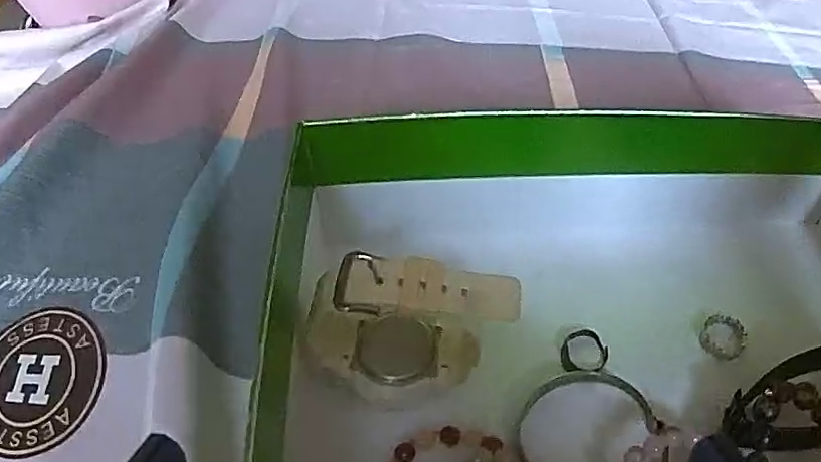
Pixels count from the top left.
nearest pick (the cream watch at (386, 302), the bed sheet at (113, 180)): the cream watch
the cream watch at (386, 302) width (real): 6.6 cm
